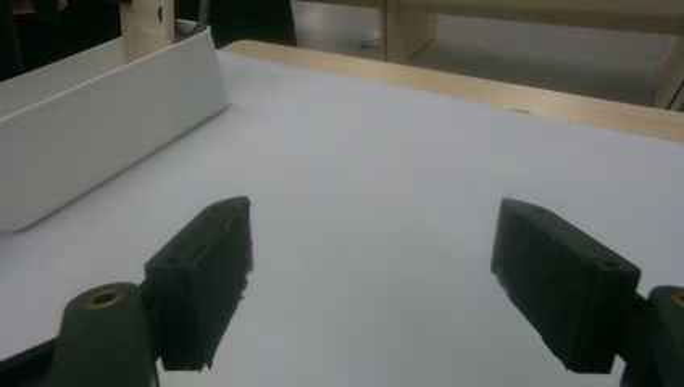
Any idea how far the point at 236,126 is from the point at 560,332? In m, please. Return JSON.
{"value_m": 0.39}

Quick one: the point at 176,178 nearer the lens than the point at 497,70? Return JSON.
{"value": true}

hey which is further back, the point at 471,302 or the point at 292,24
Return JSON.
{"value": "point at 292,24"}

How far from the camera would you say the point at 236,126 is? In m, please. Return JSON.
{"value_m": 0.41}

Need to know the nearer one: the point at 560,332 or the point at 305,342. Return JSON.
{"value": "point at 560,332"}

